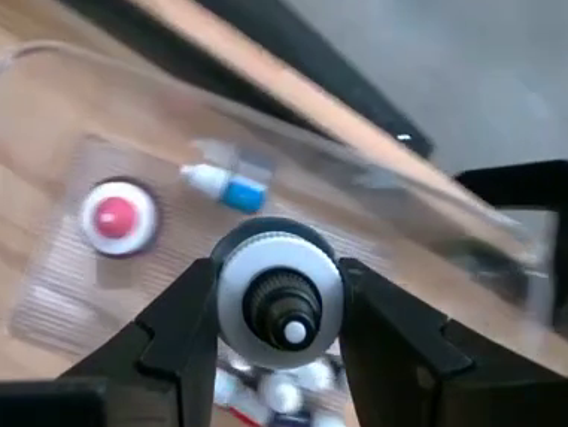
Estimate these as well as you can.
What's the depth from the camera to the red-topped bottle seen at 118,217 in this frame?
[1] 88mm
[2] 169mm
[2] 169mm
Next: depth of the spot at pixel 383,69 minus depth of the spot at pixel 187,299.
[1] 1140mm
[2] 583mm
[1] 1140mm
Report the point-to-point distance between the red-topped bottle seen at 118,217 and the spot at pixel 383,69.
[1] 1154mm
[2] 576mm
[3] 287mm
[1] 1154mm
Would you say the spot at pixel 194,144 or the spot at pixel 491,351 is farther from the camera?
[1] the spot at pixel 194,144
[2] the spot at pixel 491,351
[1] the spot at pixel 194,144
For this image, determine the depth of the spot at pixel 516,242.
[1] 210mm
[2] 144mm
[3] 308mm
[3] 308mm
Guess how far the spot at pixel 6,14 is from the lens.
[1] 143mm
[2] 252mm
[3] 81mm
[2] 252mm
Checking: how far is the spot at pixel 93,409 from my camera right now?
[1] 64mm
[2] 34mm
[2] 34mm
